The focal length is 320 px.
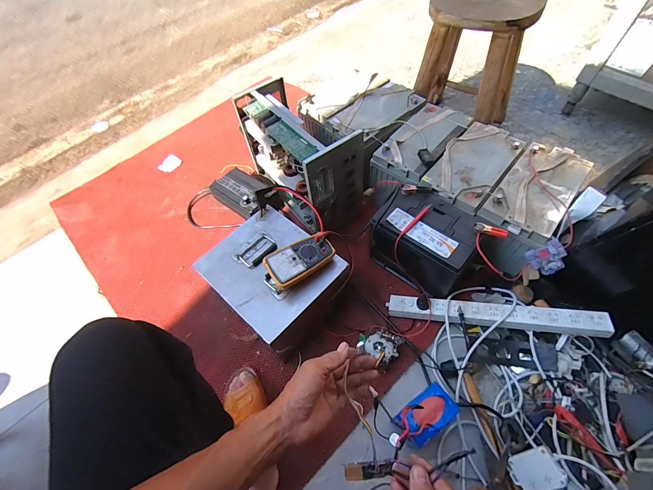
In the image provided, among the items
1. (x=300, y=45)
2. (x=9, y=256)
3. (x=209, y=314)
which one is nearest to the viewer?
(x=209, y=314)

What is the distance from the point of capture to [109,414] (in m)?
0.40

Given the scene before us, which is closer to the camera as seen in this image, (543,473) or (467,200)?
(543,473)

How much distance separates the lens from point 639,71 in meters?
1.07

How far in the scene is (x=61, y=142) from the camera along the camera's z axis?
1.50 metres

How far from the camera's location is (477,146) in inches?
36.32

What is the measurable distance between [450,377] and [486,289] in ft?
0.84

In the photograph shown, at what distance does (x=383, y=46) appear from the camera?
1706 millimetres

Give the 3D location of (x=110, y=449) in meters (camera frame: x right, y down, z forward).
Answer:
(-0.264, 0.250, 0.389)

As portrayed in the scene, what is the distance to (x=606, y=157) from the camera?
115.1 centimetres

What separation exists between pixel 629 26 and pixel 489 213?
35.05 inches

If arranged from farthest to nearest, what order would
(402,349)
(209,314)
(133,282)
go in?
(133,282), (209,314), (402,349)

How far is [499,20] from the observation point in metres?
0.85

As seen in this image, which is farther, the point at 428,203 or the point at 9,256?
the point at 9,256

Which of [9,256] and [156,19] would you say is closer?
[9,256]

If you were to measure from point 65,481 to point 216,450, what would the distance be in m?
0.17

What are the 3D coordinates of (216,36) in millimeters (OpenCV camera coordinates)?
(-697, -1320, 2016)

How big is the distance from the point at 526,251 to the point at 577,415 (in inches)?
14.12

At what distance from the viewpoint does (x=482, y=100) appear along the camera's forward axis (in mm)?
1029

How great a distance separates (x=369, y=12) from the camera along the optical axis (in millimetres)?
2071

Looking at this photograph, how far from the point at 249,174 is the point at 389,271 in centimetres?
66.6

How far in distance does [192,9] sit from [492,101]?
2170 millimetres

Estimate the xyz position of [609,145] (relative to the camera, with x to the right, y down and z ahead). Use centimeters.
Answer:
(106.2, -37.4, 119.2)
